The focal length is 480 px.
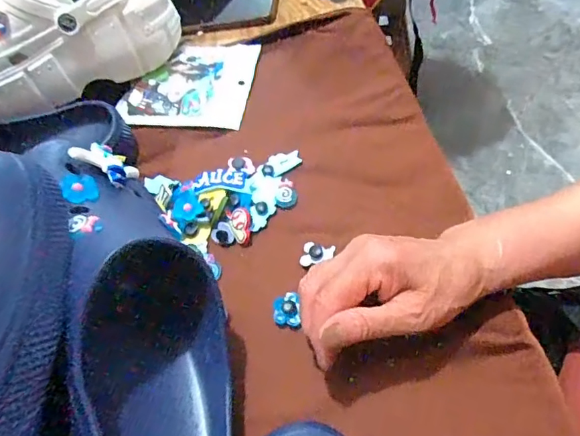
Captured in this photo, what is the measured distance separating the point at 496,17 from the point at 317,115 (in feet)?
4.306

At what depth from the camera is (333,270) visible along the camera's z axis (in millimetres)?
293

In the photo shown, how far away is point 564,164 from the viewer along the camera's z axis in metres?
1.147

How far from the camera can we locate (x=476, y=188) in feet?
3.725

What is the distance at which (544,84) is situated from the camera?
130.7 centimetres

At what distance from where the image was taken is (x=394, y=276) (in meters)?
0.275

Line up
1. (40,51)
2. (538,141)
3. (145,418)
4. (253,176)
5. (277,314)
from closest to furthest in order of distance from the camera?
(145,418), (277,314), (253,176), (40,51), (538,141)

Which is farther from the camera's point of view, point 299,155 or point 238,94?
point 238,94

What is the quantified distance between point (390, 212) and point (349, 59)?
19.6 centimetres

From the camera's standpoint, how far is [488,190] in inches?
44.56

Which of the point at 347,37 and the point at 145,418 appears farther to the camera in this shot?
the point at 347,37

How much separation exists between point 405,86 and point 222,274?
9.87 inches

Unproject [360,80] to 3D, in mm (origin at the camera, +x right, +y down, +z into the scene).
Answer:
(71, -138, 478)

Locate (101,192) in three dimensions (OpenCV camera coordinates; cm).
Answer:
(-12.6, -1.7, 31.9)

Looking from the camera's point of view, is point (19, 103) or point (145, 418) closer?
point (145, 418)

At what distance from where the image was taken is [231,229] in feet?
1.273

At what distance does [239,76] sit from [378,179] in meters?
0.197

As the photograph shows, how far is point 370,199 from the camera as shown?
392 mm

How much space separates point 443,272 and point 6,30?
17.55 inches

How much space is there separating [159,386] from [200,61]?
1.122ft

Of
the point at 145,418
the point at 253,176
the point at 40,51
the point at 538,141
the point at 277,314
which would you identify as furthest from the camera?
the point at 538,141

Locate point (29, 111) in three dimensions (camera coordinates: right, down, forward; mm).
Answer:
(-272, -112, 500)

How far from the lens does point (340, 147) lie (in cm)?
43.4
